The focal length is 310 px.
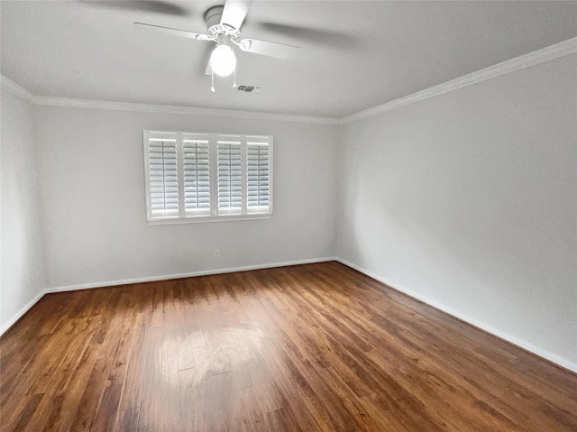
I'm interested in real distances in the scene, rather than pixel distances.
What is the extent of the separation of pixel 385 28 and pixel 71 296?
451cm

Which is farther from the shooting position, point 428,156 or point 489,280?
point 428,156

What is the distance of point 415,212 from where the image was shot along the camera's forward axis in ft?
12.7

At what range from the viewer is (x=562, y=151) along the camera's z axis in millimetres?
2438

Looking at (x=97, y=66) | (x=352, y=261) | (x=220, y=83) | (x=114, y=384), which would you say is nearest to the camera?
(x=114, y=384)

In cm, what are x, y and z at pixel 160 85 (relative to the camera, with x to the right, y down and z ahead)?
(-138, -142, 330)

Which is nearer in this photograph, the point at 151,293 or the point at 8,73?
the point at 8,73

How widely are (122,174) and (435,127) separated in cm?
406

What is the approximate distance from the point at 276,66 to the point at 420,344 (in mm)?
2873

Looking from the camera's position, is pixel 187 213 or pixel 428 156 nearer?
pixel 428 156

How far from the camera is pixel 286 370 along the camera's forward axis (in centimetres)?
241

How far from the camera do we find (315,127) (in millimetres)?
5219

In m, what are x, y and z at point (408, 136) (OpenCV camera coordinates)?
(1.54, -1.02, 3.90)

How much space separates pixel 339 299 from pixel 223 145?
2.81m

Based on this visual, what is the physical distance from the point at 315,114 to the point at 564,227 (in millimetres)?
3485

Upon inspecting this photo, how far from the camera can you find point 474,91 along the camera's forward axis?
3049 millimetres

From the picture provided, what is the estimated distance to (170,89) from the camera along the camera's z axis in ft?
11.4

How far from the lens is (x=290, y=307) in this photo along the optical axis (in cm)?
358

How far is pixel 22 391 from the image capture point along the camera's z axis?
2.14 metres

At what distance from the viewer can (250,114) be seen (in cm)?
475

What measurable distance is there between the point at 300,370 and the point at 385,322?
1239 mm

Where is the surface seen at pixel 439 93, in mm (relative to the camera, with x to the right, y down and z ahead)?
(1694, -1375, 3422)

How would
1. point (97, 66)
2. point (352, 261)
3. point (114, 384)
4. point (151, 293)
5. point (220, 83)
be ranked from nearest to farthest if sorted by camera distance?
point (114, 384) < point (97, 66) < point (220, 83) < point (151, 293) < point (352, 261)
